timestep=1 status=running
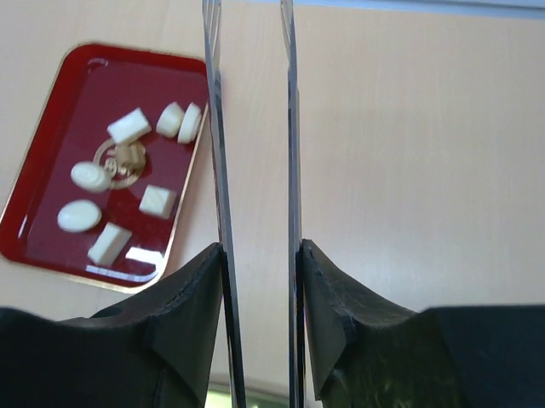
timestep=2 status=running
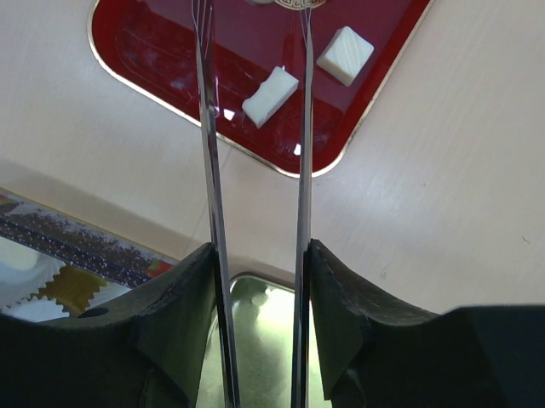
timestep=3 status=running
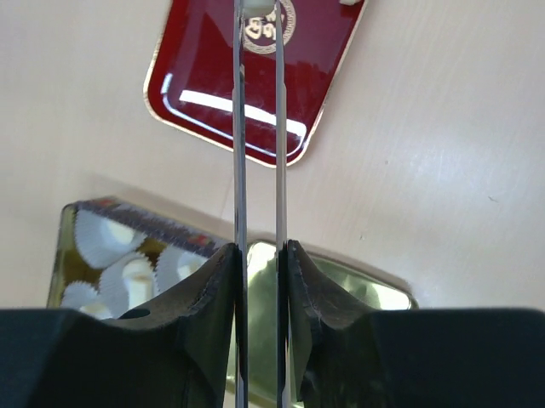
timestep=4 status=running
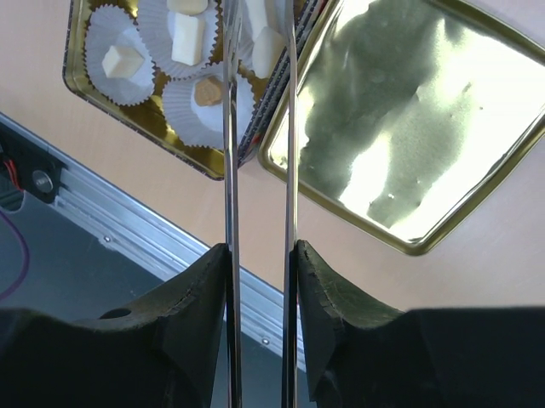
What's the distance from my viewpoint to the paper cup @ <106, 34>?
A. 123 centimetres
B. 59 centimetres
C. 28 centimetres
C. 28 centimetres

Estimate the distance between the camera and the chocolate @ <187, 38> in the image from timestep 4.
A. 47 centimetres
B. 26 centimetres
B. 26 centimetres

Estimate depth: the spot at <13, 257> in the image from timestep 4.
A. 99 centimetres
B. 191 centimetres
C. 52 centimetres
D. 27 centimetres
C. 52 centimetres

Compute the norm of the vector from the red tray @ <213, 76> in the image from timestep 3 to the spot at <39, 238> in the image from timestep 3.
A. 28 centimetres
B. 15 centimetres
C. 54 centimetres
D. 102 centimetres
A. 28 centimetres

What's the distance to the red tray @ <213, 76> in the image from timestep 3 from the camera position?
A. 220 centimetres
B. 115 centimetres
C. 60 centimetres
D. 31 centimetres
D. 31 centimetres

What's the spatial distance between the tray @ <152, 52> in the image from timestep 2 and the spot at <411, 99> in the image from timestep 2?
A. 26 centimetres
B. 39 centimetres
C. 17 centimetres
C. 17 centimetres

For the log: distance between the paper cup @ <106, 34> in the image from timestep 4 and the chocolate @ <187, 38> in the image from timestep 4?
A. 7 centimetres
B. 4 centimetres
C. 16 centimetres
A. 7 centimetres

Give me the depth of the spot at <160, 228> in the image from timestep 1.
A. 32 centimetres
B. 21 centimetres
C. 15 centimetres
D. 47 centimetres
A. 32 centimetres

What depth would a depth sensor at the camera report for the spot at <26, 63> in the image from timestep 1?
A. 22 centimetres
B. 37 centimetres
B. 37 centimetres

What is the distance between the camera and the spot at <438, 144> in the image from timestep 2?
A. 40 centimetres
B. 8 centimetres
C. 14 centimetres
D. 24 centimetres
D. 24 centimetres

